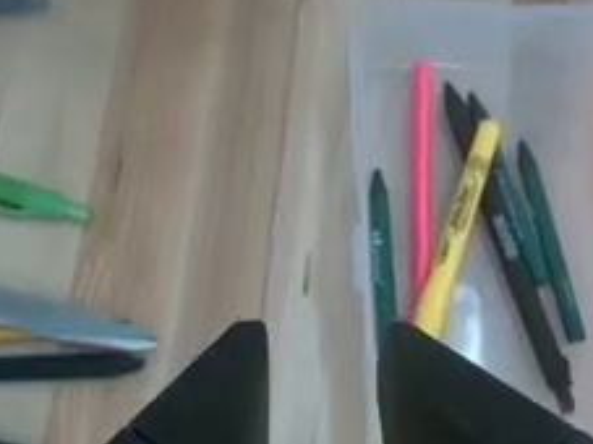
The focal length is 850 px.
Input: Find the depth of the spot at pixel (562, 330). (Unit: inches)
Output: Somewhere near 14.1 in.
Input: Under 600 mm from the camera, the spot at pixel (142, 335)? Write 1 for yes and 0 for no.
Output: 1
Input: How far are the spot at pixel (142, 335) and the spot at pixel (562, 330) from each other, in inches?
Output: 6.8 in or so.
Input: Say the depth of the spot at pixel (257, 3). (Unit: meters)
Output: Maybe 0.383 m.
